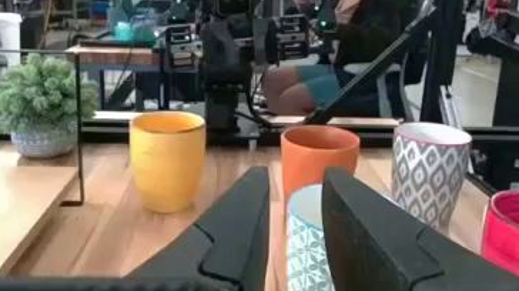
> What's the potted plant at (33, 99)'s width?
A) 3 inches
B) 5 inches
B)
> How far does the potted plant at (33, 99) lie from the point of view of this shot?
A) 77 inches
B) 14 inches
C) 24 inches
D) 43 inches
C)
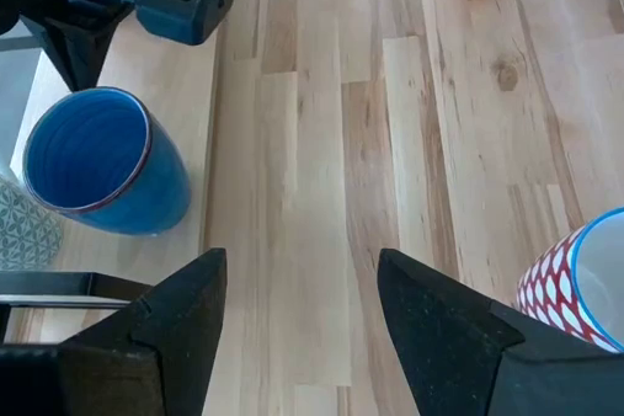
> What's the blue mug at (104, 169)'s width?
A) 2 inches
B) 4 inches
B)
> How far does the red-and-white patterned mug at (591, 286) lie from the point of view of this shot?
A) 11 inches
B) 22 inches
A)
